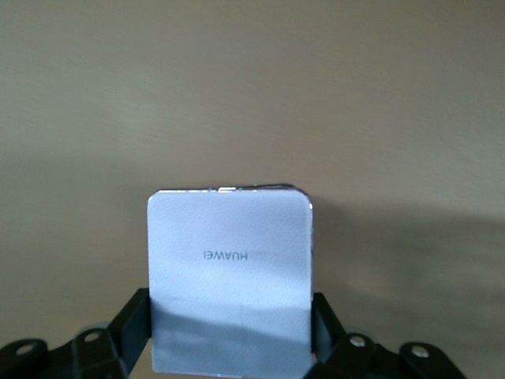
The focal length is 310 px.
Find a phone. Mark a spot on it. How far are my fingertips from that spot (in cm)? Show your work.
Where the fingertips would meet: at (234, 301), depth ~ 16.4 cm
Phone: at (230, 248), depth ~ 13.3 cm
Forward = object depth - fingertip depth = 13.3 - 16.4 = -3.1 cm
Right of the fingertips ~ 0.0 cm
Down from the fingertips ~ -3.5 cm
Straight-line distance = sqrt(forward**2 + right**2 + down**2) = sqrt((-3.1)**2 + 0.0**2 + (-3.5)**2) = 4.7 cm
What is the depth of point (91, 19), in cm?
18.9
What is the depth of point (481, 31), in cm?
17.6
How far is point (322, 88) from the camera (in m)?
0.183
